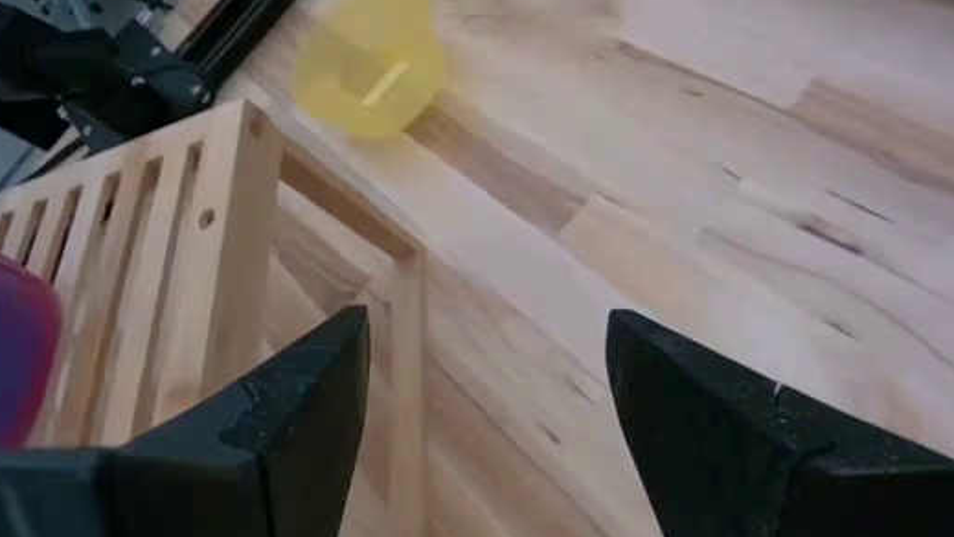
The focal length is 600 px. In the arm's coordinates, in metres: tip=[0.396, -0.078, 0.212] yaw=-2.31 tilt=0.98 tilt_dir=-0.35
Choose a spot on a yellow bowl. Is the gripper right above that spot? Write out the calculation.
Yellow bowl: pixel (370, 63)
Going straight down, the gripper lands at: (690, 479)
Offset right in the image ~ -0.182 m
Offset up in the image ~ 0.326 m
Image right, in the arm's axes = (cos(yaw), sin(yaw)) = (cos(-2.31), sin(-2.31)) = (-0.674, -0.739)
Image up, in the arm's axes = (-sin(yaw), cos(yaw)) = (0.739, -0.674)
Move = offset right * image right + offset up * image up = -0.182 * (-0.674, -0.739) + 0.326 * (0.739, -0.674) = (0.364, -0.085) m
New position = tip + move = (0.396, -0.078) + (0.364, -0.085) = (0.760, -0.163) m
Length of the move = sqrt(0.364**2 + (-0.085)**2) = 0.374 m
Lined up (within 0.02 m)? 0.374 >= 0.02, so no
